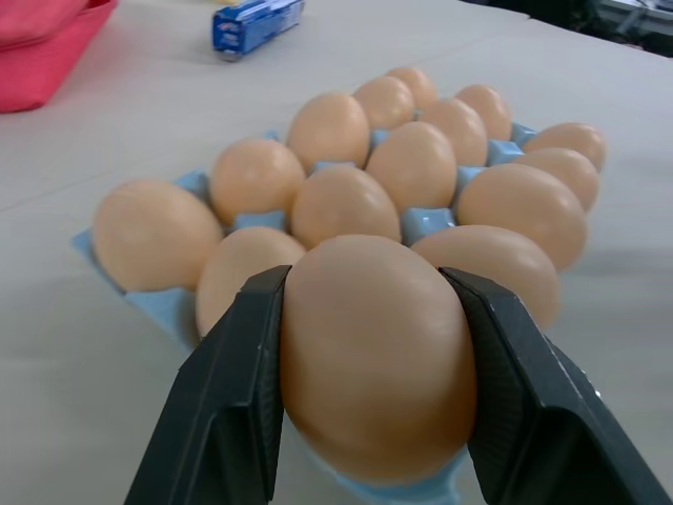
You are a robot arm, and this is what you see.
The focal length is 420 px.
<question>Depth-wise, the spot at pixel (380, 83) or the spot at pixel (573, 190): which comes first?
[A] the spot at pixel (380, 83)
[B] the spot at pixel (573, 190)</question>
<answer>[B] the spot at pixel (573, 190)</answer>
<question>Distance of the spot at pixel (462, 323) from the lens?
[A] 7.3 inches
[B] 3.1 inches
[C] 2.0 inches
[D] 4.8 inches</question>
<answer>[B] 3.1 inches</answer>
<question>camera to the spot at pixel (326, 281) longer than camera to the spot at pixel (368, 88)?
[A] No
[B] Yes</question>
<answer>[A] No</answer>
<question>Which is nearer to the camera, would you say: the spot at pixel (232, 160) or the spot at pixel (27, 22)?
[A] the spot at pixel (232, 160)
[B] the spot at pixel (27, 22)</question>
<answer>[A] the spot at pixel (232, 160)</answer>
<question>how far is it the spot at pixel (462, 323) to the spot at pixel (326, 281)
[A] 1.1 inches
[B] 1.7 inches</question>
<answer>[A] 1.1 inches</answer>
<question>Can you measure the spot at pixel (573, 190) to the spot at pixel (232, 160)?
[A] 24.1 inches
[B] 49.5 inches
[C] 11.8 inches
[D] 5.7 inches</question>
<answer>[D] 5.7 inches</answer>
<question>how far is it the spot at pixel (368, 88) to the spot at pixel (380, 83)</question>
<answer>0.3 inches</answer>
